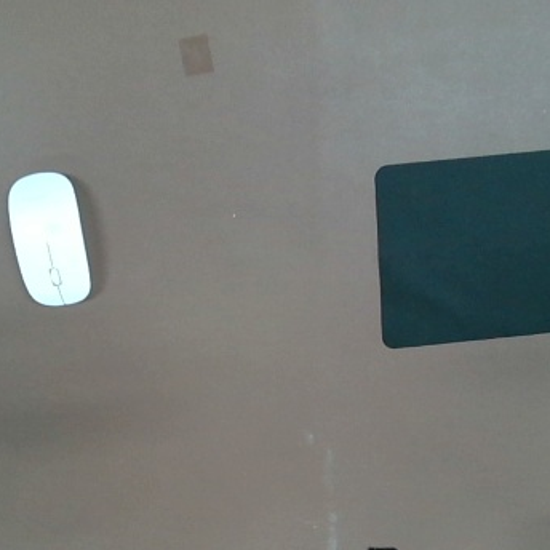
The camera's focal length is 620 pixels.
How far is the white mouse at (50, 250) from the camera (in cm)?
52.2
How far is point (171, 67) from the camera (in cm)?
50.3
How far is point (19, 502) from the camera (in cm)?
59.1
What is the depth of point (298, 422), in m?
0.58
